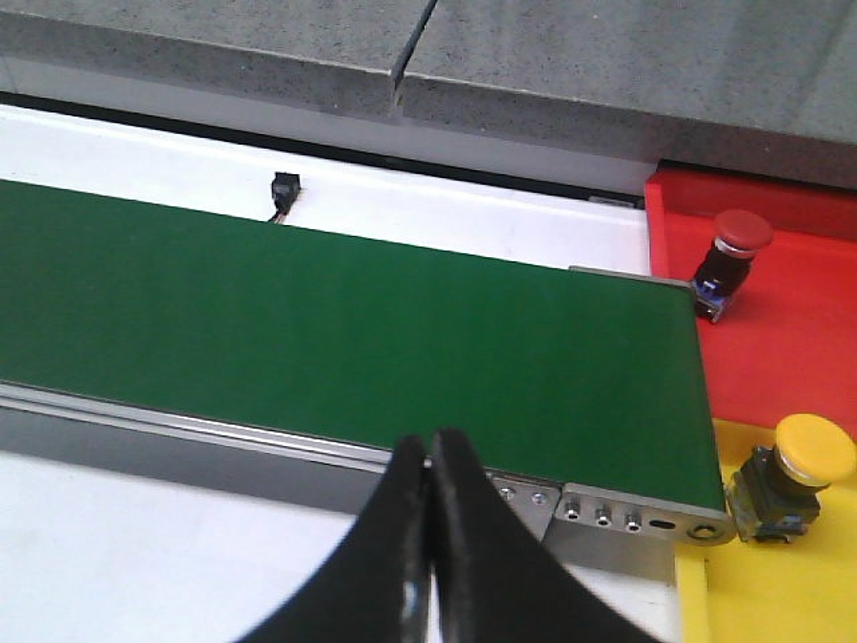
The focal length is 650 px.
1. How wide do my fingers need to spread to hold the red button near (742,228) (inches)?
1.4 inches
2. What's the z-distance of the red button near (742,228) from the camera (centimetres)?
About 43.7 centimetres from the camera.
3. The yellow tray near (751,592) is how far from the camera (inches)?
About 13.7 inches.
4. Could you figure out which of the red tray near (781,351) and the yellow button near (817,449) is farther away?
It's the red tray.
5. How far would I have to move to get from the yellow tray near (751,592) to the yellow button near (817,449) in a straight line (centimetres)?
Roughly 8.7 centimetres in a straight line.
